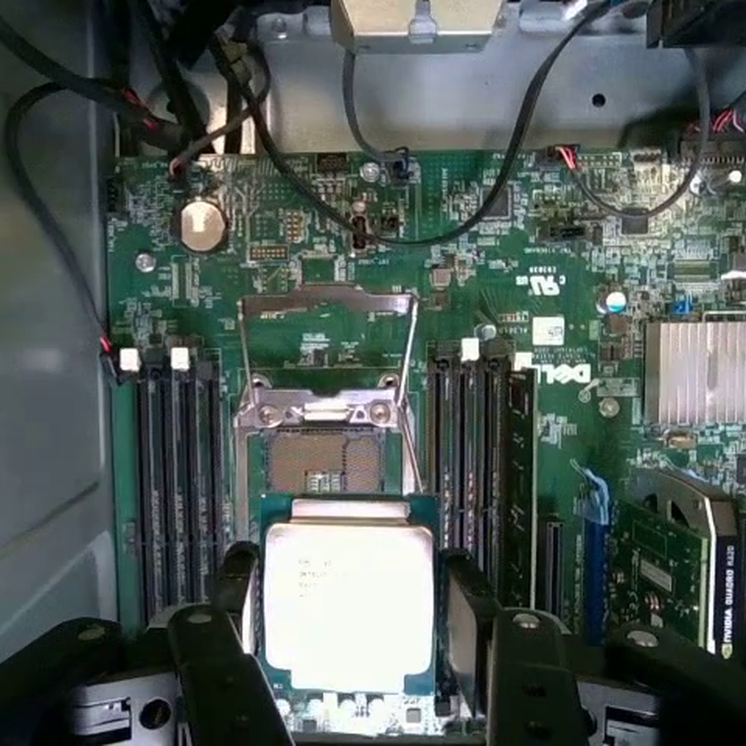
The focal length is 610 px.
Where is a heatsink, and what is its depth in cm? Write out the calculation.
Location: (707, 366)
Edge pixels: (707, 322), (707, 423)
Size in the image = 423 − 322 = 101 px
Real size ≈ 4.1 cm
Depth = focal length × real size / size in the image = 610 × 4.1 / 101 = 24.8 cm
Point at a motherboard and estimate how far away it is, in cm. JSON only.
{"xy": [549, 392], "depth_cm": 25.8}
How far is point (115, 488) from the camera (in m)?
0.26
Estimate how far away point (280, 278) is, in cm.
25.7
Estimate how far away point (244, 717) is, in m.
0.08
